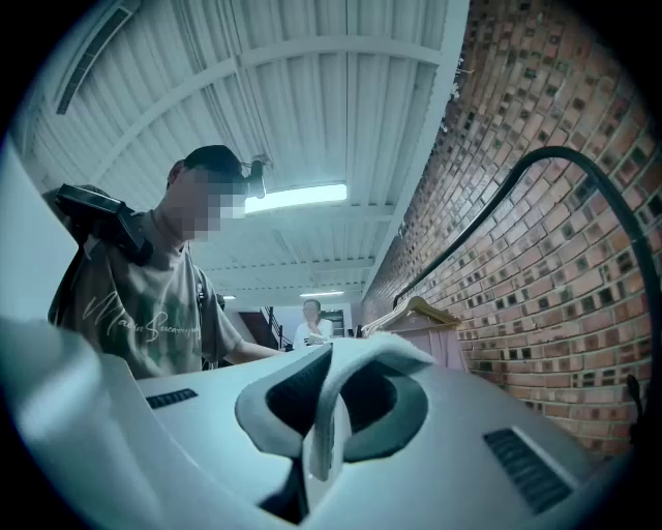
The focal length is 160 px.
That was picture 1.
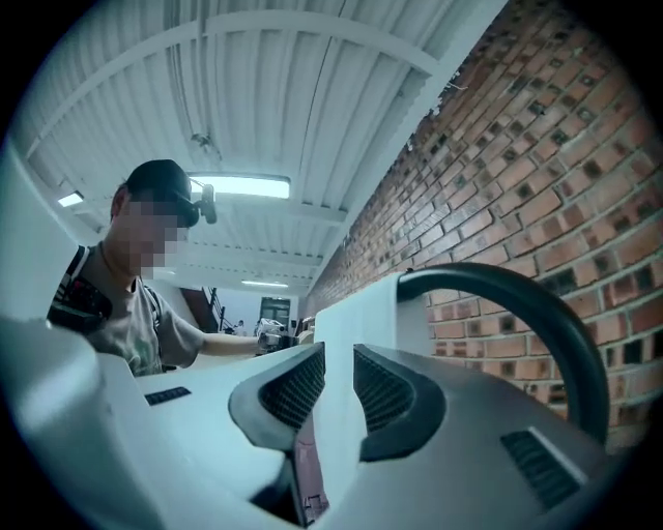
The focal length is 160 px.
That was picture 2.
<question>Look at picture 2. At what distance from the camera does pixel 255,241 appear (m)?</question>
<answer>2.61 m.</answer>
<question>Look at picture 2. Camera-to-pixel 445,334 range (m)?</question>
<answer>0.44 m.</answer>
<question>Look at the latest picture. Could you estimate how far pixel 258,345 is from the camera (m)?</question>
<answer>0.48 m.</answer>
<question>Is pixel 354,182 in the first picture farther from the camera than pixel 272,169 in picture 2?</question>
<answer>Yes.</answer>
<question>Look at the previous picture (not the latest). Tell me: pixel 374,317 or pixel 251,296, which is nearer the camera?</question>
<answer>Pixel 374,317.</answer>
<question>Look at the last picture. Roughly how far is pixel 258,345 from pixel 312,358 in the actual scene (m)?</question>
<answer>0.50 m.</answer>
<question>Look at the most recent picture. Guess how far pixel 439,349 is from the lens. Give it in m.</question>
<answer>0.45 m.</answer>
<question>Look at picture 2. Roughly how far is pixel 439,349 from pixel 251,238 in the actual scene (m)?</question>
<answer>2.84 m.</answer>
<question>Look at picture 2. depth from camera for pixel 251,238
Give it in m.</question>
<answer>2.50 m.</answer>
